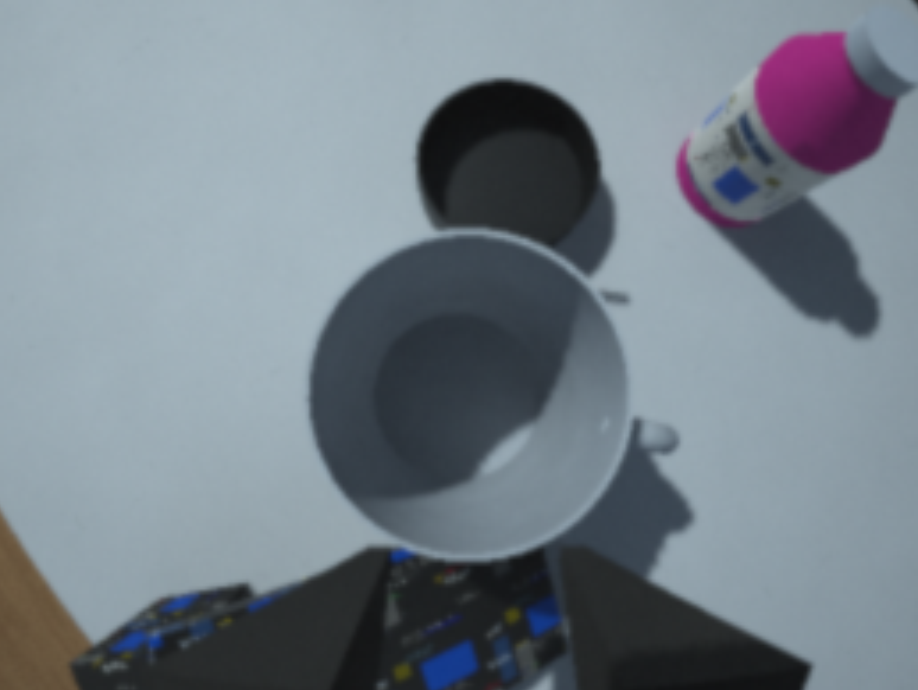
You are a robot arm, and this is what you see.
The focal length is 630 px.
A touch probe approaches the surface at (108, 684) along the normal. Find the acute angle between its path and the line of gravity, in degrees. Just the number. 0
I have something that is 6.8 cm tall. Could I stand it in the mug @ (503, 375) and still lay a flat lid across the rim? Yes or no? Yes
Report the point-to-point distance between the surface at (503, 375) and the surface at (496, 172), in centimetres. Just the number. 9.5
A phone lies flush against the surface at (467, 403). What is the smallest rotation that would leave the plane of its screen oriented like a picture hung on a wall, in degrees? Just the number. 90
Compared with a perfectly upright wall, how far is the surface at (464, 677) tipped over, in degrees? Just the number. 56
